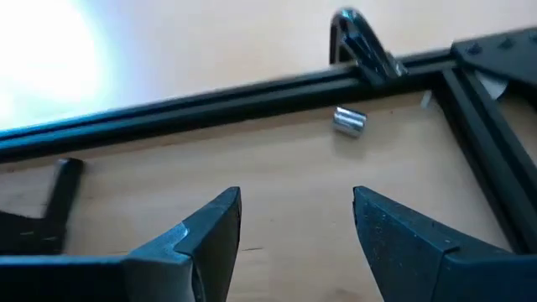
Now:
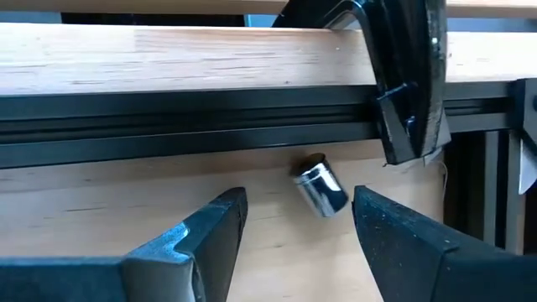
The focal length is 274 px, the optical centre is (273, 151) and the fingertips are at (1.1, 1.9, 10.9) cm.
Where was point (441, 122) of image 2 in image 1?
[397, 63]
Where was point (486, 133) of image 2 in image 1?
[443, 71]
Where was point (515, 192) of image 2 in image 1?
[489, 99]
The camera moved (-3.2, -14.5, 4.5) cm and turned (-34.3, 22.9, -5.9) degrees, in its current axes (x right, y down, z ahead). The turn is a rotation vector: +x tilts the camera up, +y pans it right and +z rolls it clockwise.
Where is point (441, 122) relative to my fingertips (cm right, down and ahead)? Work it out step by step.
Match in image 1: (397, 63)
Lens distortion: small
With the camera's turn undone = (397, 63) rotated by (34.3, -22.9, 5.9) degrees = (326, -152)
Shift in y = -152 - 122 = -274 px
Pixels from centre = -152 - 151 = -303 px
Depth = (focal length × move down - pixels from centre × move ahead) / shift = (274 × (-14.5) - (-303) × 4.5) / (-274) = (-3973 - (-1363.5)) / (-274) = -2609.5 / (-274) = 9.5 cm
Right of the camera = (x - centre x) × depth / focal length = (441 - 273) × 9.5 / 274 = 5.8 cm
Down from the camera = (y - centre y) × depth / focal length = (122 - 151) × 9.5 / 274 = -1.0 cm
From the fingertips = (right, down, depth) - fingertips = (5.8, -1.0, 9.5) - (1.1, 1.9, 10.9) = (4.7, -2.9, -1.4) cm
Between the fingers? no
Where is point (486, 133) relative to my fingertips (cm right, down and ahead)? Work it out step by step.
Match in image 1: (443, 71)
Lens distortion: small
With the camera's turn undone = (443, 71) rotated by (34.3, -22.9, 5.9) degrees = (369, -115)
Shift in y = -115 - 133 = -248 px
Pixels from centre = -115 - 151 = -266 px
Depth = (focal length × move down - pixels from centre × move ahead) / shift = (274 × (-14.5) - (-266) × 4.5) / (-248) = (-3973 - (-1197)) / (-248) = -2776 / (-248) = 11.2 cm
Right of the camera = (x - centre x) × depth / focal length = (486 - 273) × 11.2 / 274 = 8.7 cm
Down from the camera = (y - centre y) × depth / focal length = (133 - 151) × 11.2 / 274 = -0.7 cm
From the fingertips = (right, down, depth) - fingertips = (8.7, -0.7, 11.2) - (1.1, 1.9, 10.9) = (7.6, -2.6, 0.3) cm
Between the fingers? no
